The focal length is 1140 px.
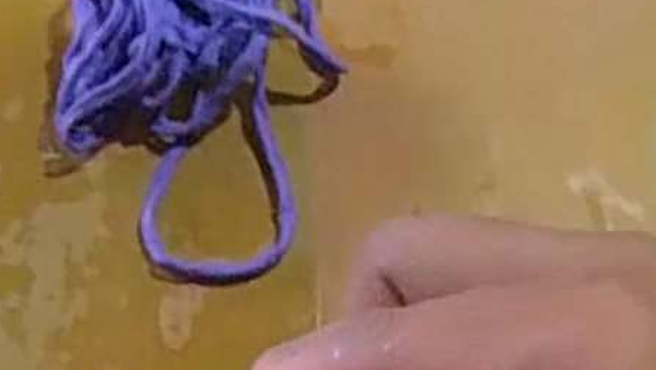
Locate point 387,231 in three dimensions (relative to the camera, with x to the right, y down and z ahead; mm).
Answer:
(11, 9, 217)

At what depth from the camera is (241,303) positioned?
0.251 m

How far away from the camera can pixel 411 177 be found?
0.899 ft

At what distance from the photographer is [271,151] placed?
0.880 feet

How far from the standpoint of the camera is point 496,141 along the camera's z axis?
0.283 meters

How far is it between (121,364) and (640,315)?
111mm

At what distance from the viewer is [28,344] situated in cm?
24.3

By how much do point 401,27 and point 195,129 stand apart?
6.4 cm

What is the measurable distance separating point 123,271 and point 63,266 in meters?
0.014

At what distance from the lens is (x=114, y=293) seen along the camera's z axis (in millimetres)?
252

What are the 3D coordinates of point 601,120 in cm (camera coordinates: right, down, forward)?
(6.7, -1.6, 28.9)

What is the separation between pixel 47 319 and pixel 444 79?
0.116 metres

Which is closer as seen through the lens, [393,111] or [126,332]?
[126,332]

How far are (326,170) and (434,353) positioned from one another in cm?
8.7

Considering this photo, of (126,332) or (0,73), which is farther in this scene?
(0,73)

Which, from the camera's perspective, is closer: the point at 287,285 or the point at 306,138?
the point at 287,285

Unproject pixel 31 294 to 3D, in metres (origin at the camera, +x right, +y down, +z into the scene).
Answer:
(-0.066, 0.025, 0.250)

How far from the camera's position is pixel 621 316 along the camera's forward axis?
18.5cm

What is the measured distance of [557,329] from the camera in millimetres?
187

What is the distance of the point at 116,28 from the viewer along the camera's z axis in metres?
0.267

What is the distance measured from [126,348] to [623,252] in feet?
0.351
